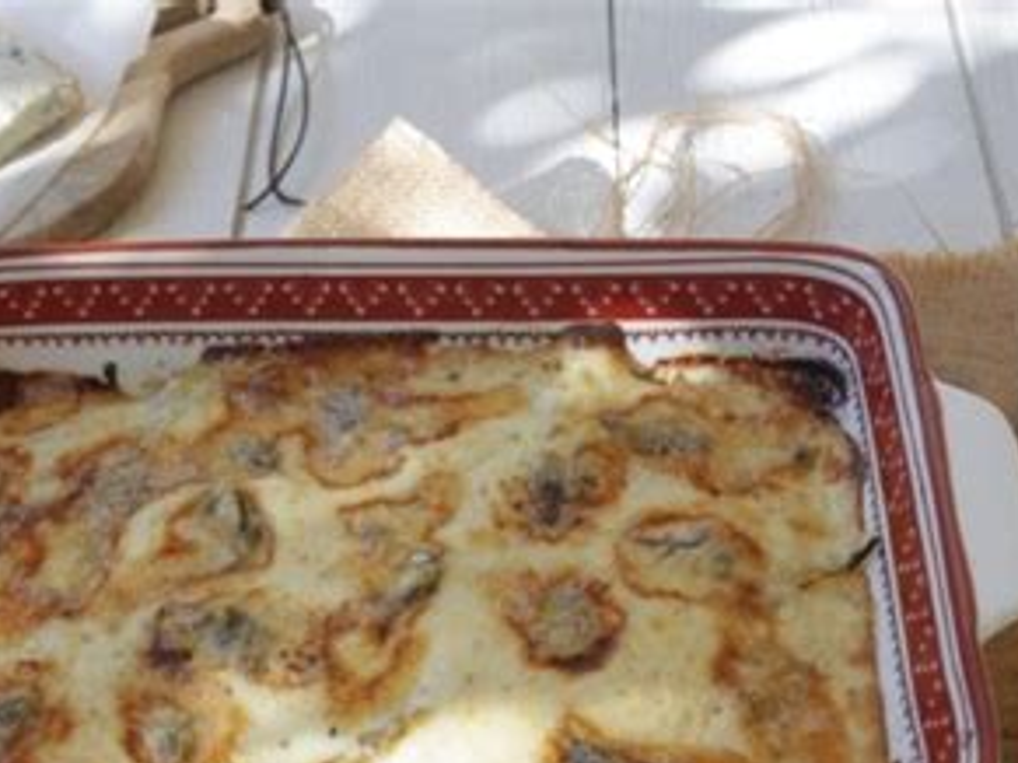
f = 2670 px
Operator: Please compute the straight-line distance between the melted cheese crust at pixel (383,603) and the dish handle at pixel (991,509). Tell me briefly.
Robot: They're about 142 mm apart.
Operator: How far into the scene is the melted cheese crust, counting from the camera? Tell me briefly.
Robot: The depth is 623 mm.
